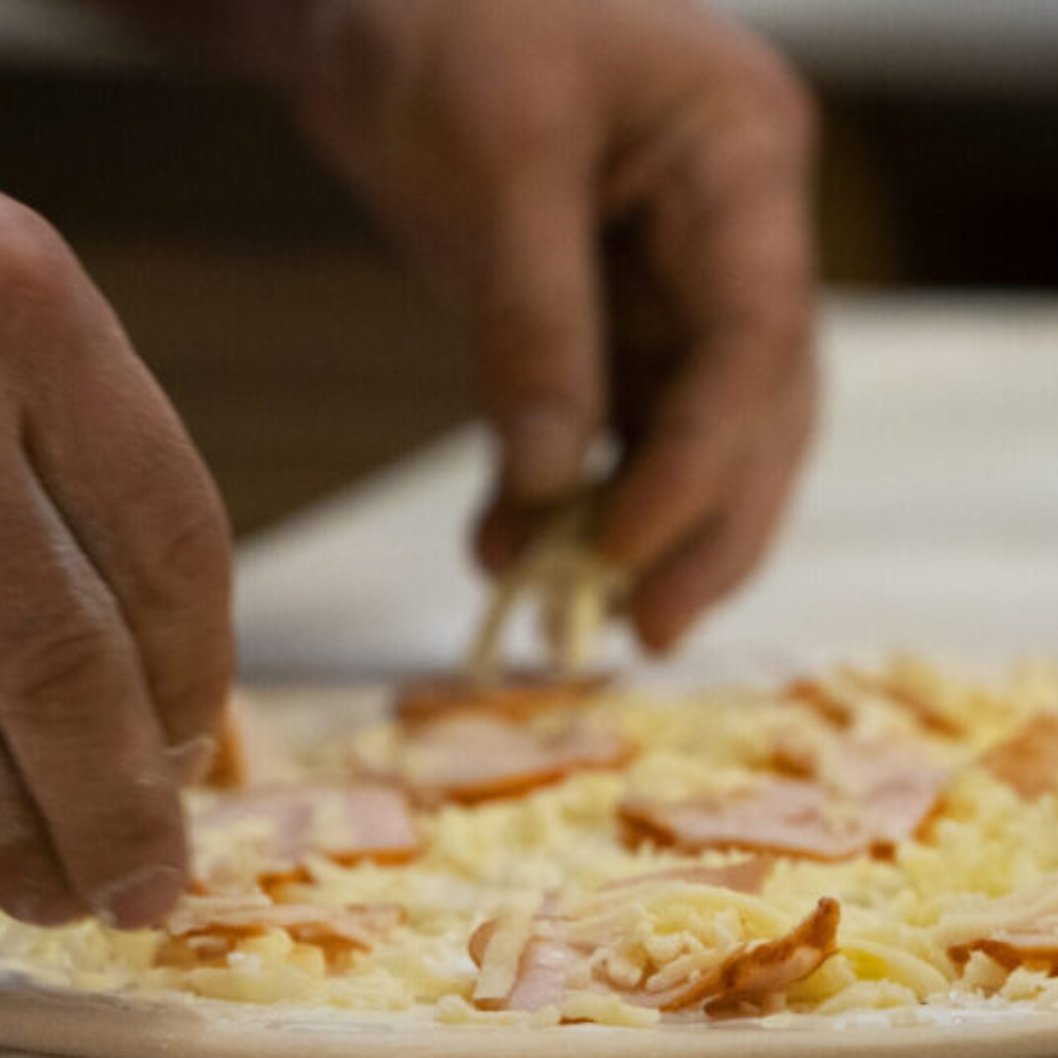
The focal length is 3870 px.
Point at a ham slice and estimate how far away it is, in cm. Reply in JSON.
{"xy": [687, 996], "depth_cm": 58.9}
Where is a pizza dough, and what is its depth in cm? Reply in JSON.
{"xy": [556, 1052], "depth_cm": 57.5}
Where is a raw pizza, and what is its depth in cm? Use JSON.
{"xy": [707, 881], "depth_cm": 64.2}
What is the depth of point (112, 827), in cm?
58.7
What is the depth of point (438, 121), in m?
0.806
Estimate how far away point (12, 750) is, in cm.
57.8
